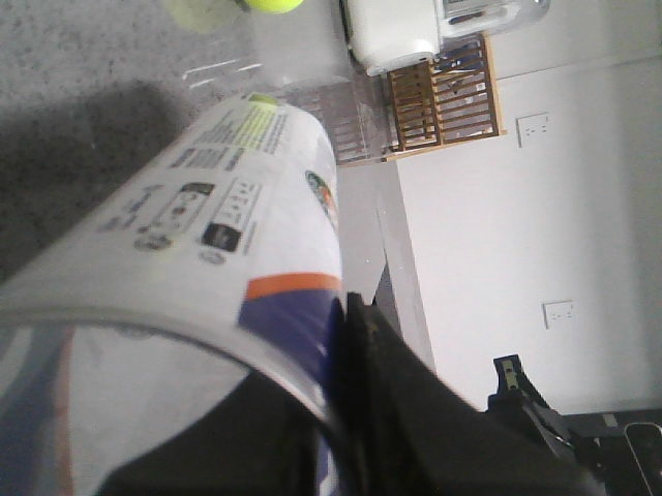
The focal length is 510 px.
How far off is the can at x=229, y=226 from whoever took this picture? About 0.112 m.
Camera distance of the spot at pixel x=341, y=317? About 0.116 m.
Estimate how far from the lens the spot at pixel x=172, y=95 is. About 0.280 m.
Depth of the spot at pixel x=136, y=200 from the viewer? About 0.121 m.
Measure the straight-line distance from the spot at pixel x=341, y=317 to the can at x=229, y=226. About 0.033 m.
